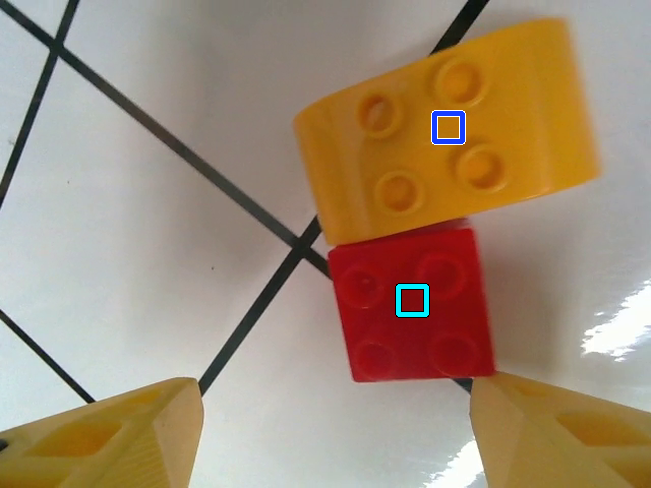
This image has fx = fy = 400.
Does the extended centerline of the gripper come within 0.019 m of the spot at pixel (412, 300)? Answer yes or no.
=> No.
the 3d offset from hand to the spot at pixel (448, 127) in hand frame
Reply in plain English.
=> 0.022 m right, 0.059 m up and 0.012 m forward from the fingertips.
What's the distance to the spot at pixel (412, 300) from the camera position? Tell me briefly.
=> Roughly 0.083 m from the viewpoint.
